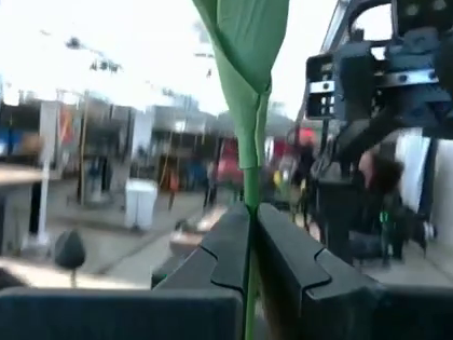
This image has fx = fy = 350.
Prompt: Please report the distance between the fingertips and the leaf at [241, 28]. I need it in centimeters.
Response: Around 5.7 cm

